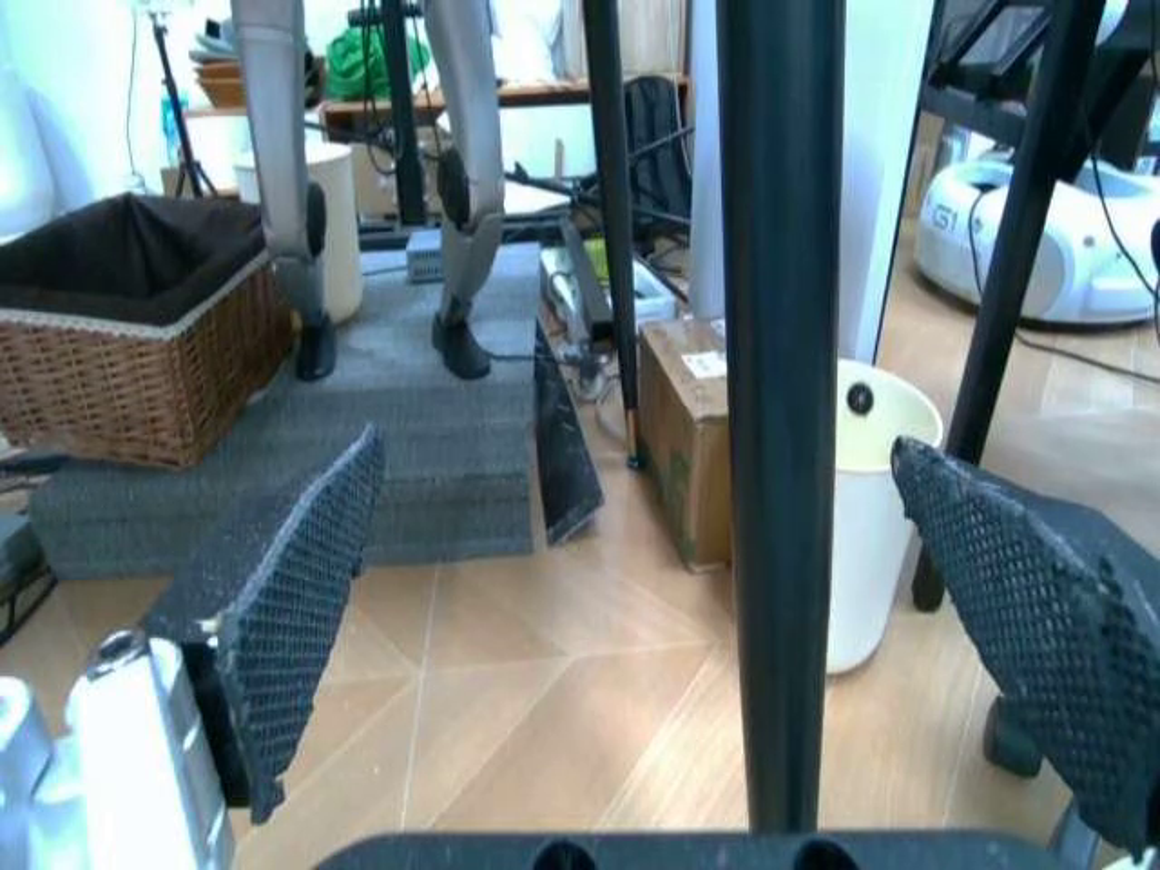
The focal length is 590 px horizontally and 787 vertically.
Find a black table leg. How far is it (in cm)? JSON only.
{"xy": [783, 49], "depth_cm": 21.4}
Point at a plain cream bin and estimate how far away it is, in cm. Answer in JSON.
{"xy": [872, 530], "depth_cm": 64.3}
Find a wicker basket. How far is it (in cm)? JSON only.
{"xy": [91, 388], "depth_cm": 86.1}
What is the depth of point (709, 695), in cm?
73.1
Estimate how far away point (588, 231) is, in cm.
197.0
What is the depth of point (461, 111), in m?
0.86
